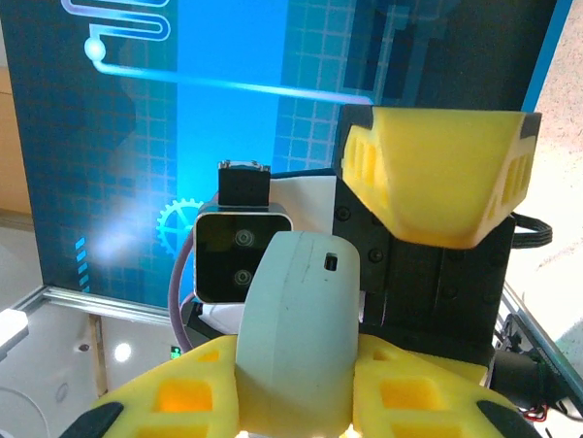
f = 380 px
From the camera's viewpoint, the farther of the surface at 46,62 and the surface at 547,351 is the surface at 46,62.
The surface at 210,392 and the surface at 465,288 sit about 4.6 in from each other.
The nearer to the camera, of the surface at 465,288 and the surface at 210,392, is the surface at 210,392.
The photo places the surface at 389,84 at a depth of 25.6 in.
